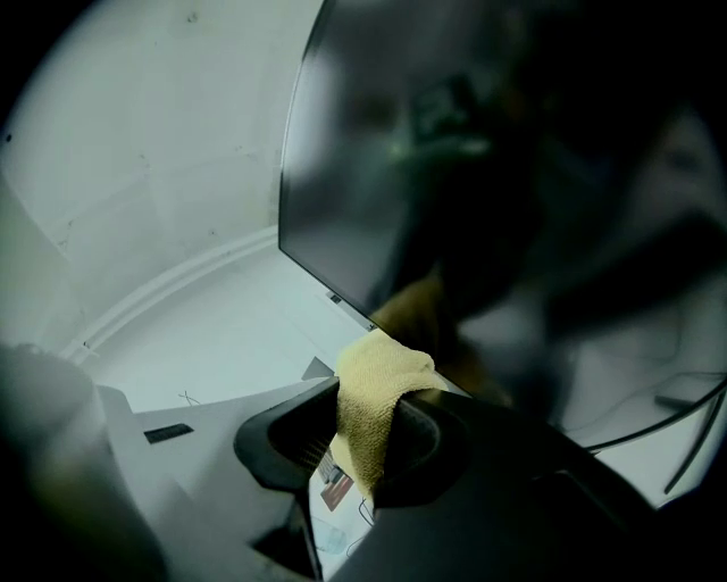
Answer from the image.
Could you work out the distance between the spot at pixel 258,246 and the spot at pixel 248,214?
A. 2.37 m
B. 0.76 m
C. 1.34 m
B. 0.76 m
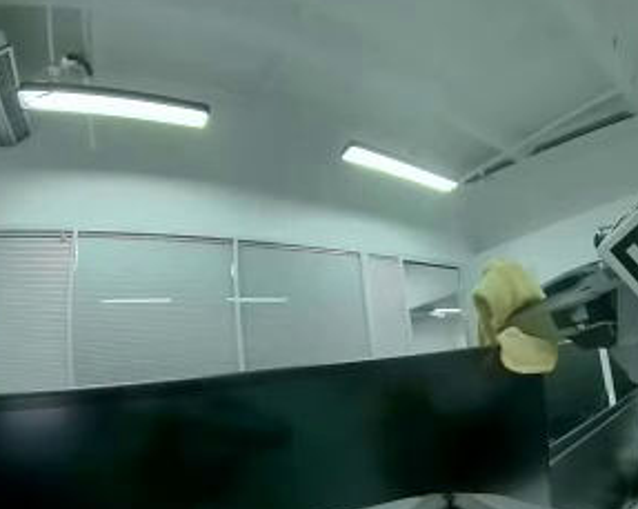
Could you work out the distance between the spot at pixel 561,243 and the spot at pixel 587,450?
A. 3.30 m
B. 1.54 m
A. 3.30 m
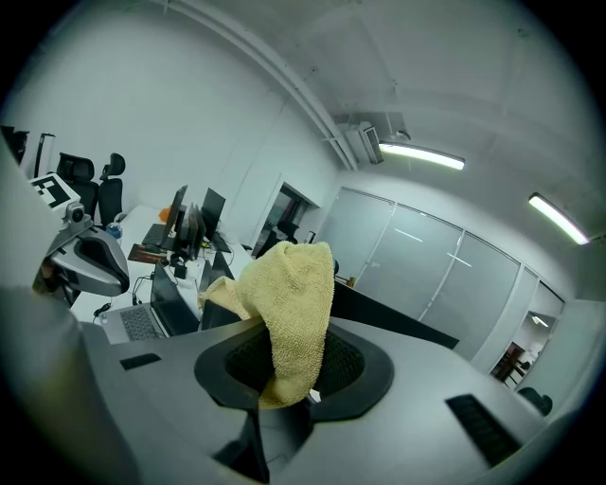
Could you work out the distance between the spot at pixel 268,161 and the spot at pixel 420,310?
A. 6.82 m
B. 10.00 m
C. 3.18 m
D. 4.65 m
C. 3.18 m
